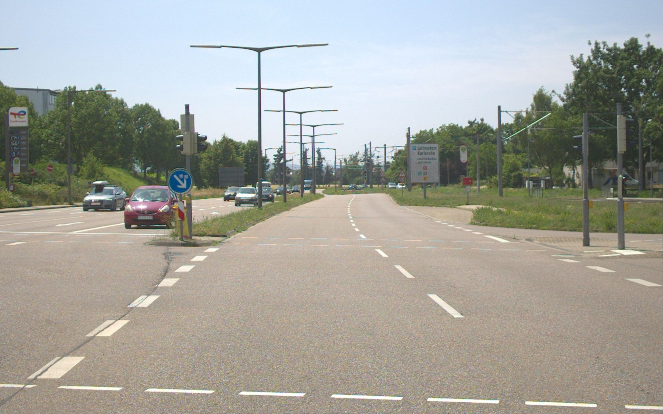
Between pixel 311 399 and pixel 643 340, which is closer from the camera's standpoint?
pixel 311 399

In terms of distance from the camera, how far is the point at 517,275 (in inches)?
806

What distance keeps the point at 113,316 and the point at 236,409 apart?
20.0 feet

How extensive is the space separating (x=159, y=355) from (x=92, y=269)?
35.8ft

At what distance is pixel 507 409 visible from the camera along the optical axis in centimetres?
814

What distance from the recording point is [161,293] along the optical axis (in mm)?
16819

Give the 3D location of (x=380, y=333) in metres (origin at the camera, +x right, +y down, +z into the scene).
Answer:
(0.52, 1.34, 12.20)

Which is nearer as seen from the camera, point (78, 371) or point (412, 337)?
point (78, 371)

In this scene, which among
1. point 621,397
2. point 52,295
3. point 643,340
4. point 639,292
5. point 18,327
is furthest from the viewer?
point 639,292

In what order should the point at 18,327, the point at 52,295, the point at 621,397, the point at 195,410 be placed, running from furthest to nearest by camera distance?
1. the point at 52,295
2. the point at 18,327
3. the point at 621,397
4. the point at 195,410

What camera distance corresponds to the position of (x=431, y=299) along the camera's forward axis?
15.9 m

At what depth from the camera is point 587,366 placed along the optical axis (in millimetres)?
10160

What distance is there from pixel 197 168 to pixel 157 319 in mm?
19639

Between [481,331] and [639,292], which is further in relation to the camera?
[639,292]

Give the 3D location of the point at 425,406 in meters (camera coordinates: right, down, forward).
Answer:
(0.67, 1.41, 8.21)

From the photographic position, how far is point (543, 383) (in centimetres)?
922

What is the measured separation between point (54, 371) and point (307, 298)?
6.50 m

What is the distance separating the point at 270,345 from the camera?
444 inches

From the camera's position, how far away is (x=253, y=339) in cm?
1185

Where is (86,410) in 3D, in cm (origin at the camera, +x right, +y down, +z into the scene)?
(-166, 141, 809)

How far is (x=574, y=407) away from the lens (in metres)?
8.23

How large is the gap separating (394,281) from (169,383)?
1001cm

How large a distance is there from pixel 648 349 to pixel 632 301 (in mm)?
5216
